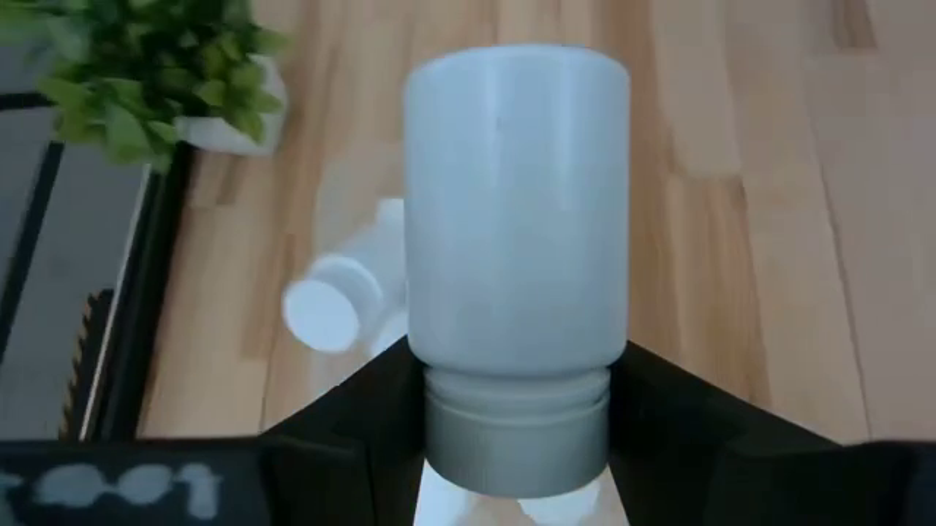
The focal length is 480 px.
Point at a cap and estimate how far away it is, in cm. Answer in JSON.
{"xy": [515, 428], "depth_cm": 7.3}
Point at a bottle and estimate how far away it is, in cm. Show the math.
Pixel: (518, 108)
Edge pixels: (516, 46), (516, 497)
Size in pixels = 497 - 46 = 451 px
Actual size ≈ 6.8 cm
Distance from the camera = focal length · actual size / size in pixels = 480 · 6.8 / 451 = 7.2 cm
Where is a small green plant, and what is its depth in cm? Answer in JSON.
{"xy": [154, 66], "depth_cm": 27.0}
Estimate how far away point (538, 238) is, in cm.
6.9
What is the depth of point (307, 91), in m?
0.377
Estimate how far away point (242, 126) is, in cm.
26.2
